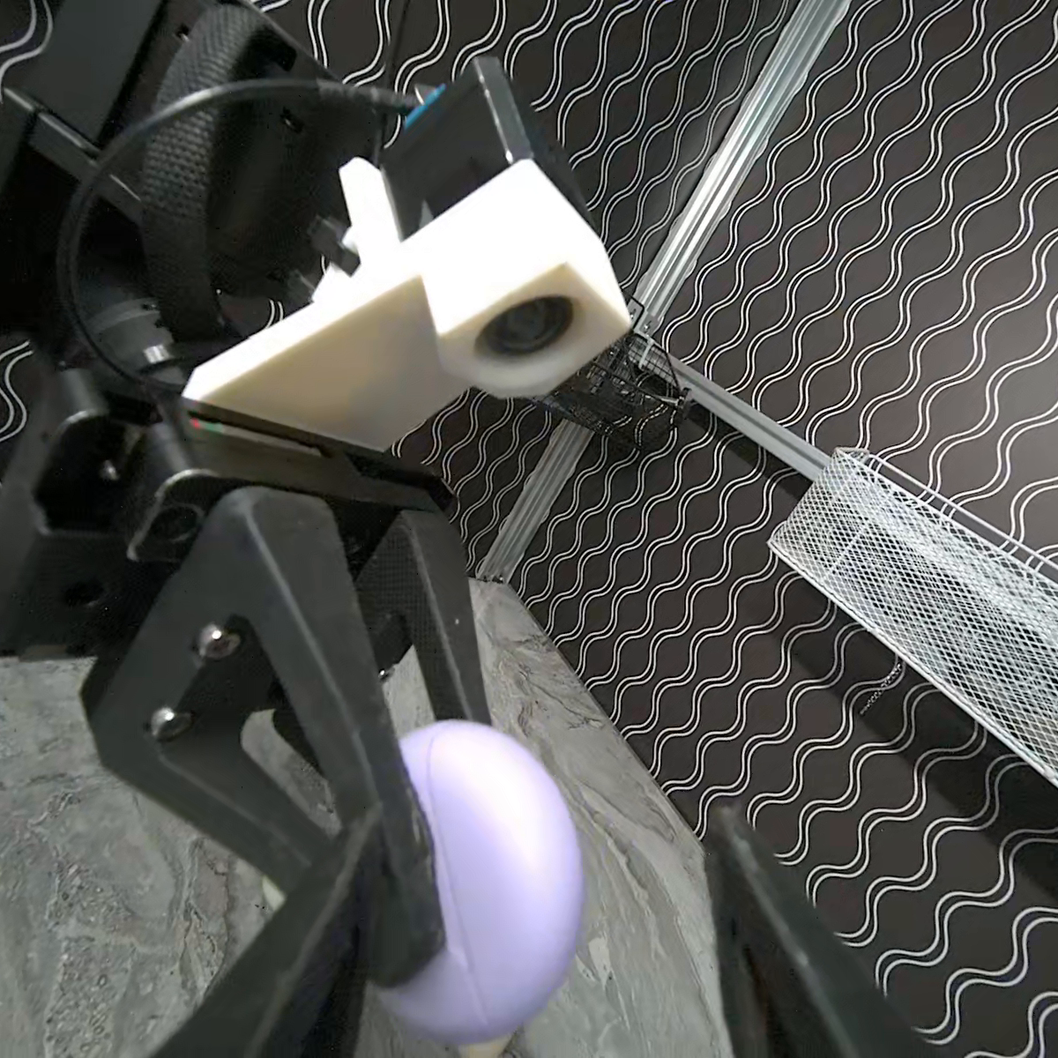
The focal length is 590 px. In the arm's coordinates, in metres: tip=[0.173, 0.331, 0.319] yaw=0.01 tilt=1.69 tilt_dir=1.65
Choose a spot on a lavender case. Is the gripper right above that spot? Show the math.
Lavender case: at (508, 860)
Spot straight below the gripper: (491, 918)
Offset right in the picture ≈ 0.000 m
Offset up in the picture ≈ 0.007 m
Picture right, in the arm's axes = (cos(yaw), sin(yaw)) = (cos(0.01), sin(0.01)) = (1.000, 0.010)
Picture up, in the arm's axes = (-sin(yaw), cos(yaw)) = (-0.010, 1.000)
Move = offset right * picture right + offset up * picture up = 0.000 * (1.000, 0.010) + 0.007 * (-0.010, 1.000) = (0.000, 0.007) m
Goal = tip + move = (0.173, 0.331) + (0.000, 0.007) = (0.173, 0.338) m
Length of the move = sqrt(0.000^2 + 0.007^2) = 0.007 m
Lined up (within 0.02 m)? 0.007 < 0.02, so yes
